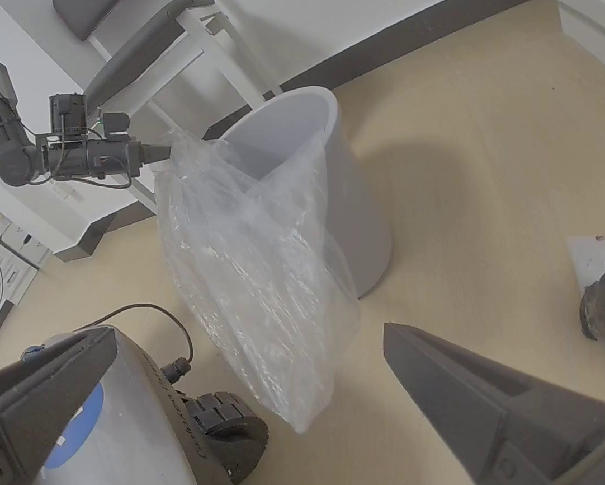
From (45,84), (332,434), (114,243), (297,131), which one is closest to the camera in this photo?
(332,434)

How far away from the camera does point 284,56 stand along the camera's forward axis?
736 mm

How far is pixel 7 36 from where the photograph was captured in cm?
39.1

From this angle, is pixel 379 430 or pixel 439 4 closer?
pixel 379 430

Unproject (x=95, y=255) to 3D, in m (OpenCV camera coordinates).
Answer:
(-0.999, 0.101, 1.200)

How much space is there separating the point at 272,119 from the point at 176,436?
387 mm

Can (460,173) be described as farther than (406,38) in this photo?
No

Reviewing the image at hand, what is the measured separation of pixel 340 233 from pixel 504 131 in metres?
0.356

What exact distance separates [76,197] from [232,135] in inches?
47.82

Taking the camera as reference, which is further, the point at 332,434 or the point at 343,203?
the point at 332,434

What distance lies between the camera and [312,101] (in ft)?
1.082

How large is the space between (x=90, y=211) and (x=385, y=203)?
4.535 ft

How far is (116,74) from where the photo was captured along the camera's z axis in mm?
358

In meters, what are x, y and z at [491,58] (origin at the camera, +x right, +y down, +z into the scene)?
(0.433, -0.370, 0.508)

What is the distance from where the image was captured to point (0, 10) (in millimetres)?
324

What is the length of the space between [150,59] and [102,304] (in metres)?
0.837

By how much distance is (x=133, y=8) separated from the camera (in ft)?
1.923

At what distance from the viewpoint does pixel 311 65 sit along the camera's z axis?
753mm

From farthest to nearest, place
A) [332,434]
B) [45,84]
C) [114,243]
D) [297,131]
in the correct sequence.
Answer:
[114,243], [45,84], [297,131], [332,434]

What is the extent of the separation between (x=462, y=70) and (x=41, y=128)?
1255 mm

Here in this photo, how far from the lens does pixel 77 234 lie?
1247mm

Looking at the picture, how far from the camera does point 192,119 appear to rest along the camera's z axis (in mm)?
915

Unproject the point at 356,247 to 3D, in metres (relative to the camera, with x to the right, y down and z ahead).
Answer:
(0.064, 0.006, 0.350)
